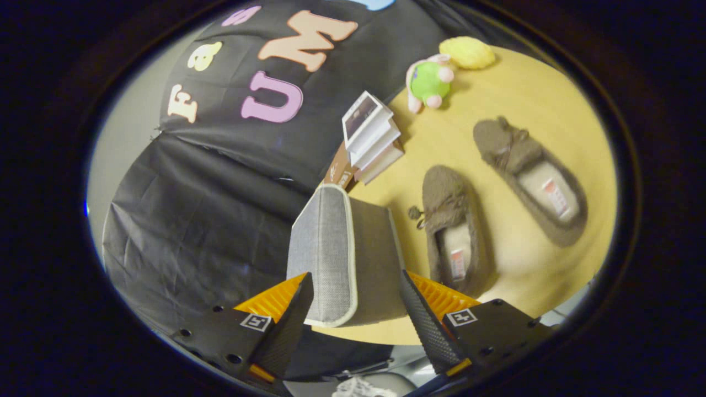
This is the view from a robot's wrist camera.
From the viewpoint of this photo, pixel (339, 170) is 57.1 cm away.
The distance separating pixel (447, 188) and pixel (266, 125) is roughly 92.7 cm.
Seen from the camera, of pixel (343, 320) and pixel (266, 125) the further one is pixel (266, 125).
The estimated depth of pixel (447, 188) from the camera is 21.2 cm.
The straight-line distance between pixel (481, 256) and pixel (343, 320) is 16.2 cm.
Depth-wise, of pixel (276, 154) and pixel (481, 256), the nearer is pixel (481, 256).
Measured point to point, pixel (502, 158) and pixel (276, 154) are 103.1 cm apart.
